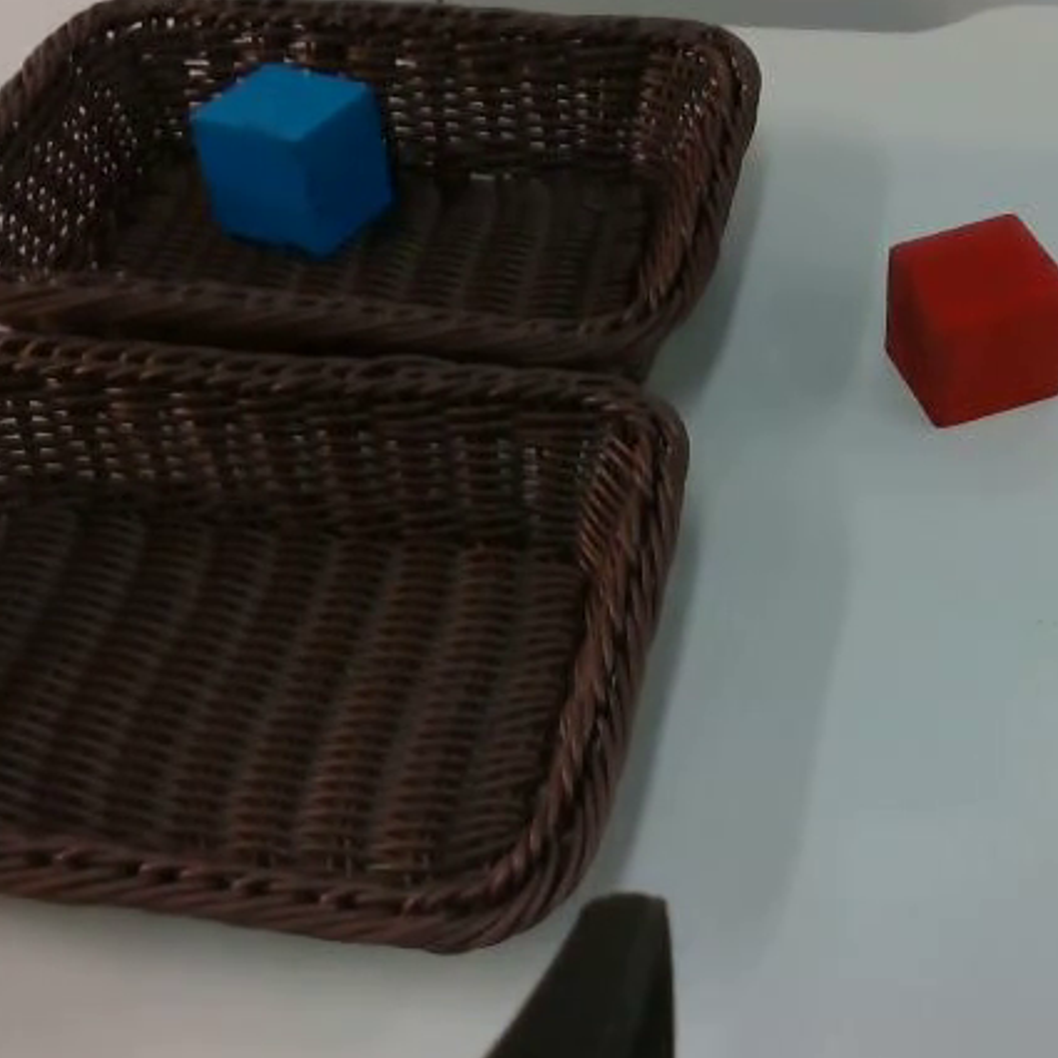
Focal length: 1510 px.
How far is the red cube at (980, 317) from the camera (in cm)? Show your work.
Physical size ≈ 6.4 cm
Endpoints: (957, 230), (1005, 408)
Size in pixels = √((1005 - 957)² + (408 - 230)²) = 184 px
Depth = focal length × physical size / size in pixels = 1510 × 6.4 / 184 = 52.5 cm
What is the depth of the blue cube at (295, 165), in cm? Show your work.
Physical size ≈ 7.4 cm
Endpoints: (273, 67), (315, 254)
Size in pixels = √((315 - 273)² + (254 - 67)²) = 192 px
Depth = focal length × physical size / size in pixels = 1510 × 7.4 / 192 = 58.2 cm
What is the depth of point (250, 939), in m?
0.426
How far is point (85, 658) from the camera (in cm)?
47.8
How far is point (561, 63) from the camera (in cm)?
60.5
